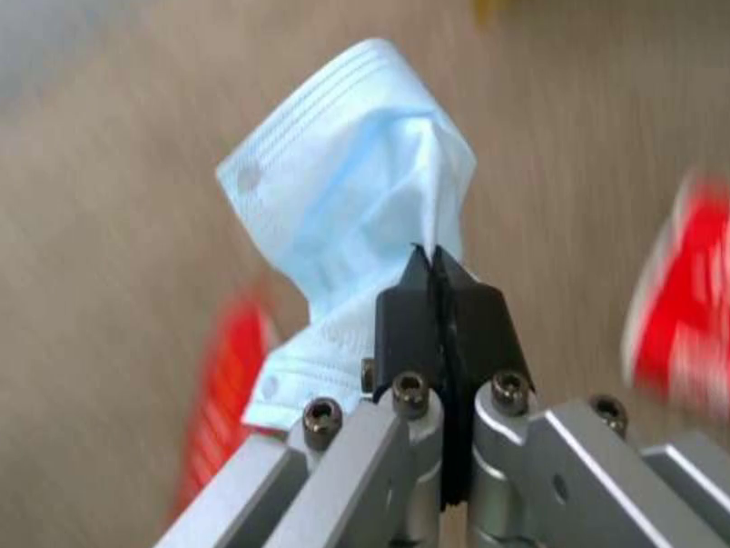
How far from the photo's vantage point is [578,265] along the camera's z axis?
12.54 inches

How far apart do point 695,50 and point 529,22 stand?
0.502ft

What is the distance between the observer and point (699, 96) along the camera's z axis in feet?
1.199

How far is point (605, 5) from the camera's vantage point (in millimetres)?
435

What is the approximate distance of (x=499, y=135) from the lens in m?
0.384

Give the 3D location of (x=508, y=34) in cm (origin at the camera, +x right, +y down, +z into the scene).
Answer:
(14.7, -18.4, 44.0)

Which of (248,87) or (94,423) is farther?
(248,87)

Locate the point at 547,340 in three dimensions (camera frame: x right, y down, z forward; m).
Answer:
(0.127, 0.035, 0.299)

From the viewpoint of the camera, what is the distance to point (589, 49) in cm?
41.1

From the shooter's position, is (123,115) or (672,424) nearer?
(672,424)

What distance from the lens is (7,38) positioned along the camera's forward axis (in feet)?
1.957

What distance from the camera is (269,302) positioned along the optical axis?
354mm

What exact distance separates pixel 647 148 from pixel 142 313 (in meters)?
0.434

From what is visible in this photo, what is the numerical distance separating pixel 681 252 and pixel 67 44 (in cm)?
67.7

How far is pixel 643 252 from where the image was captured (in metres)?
0.314

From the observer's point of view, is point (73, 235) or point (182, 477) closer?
point (182, 477)

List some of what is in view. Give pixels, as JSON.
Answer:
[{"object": "mask", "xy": [354, 187]}]

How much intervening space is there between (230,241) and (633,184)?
0.338 meters
